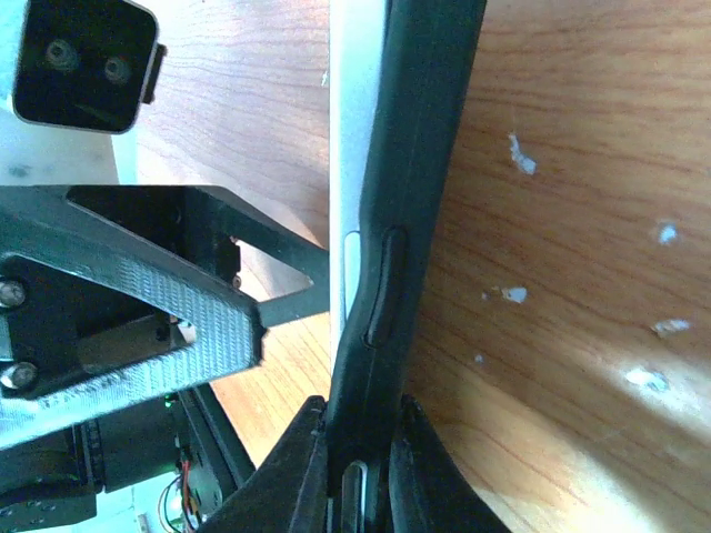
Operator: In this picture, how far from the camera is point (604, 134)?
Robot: Relative to the camera, point (604, 134) sits at a depth of 8.2 cm.
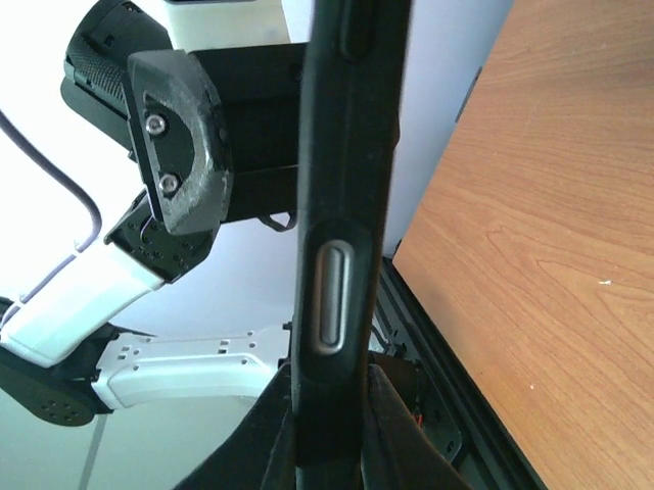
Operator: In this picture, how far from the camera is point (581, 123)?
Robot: Relative to the camera, point (581, 123) sits at a depth of 33.6 cm.
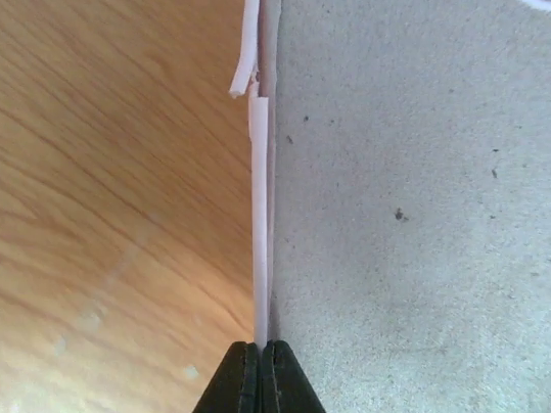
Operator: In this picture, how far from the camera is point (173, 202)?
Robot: Relative to the camera, point (173, 202) sits at a depth of 11.2 cm.
